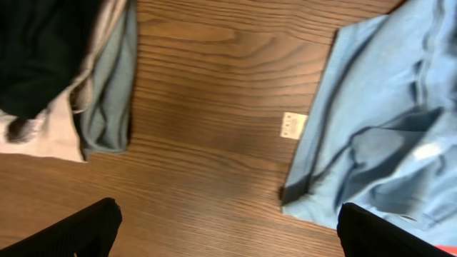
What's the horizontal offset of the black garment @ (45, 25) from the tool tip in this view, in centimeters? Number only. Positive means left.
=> 11.7
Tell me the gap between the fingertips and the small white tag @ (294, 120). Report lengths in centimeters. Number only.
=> 16.2
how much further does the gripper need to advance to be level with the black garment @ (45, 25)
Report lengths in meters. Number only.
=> 0.091
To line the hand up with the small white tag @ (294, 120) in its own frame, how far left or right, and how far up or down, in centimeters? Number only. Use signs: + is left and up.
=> -6.7, -2.3
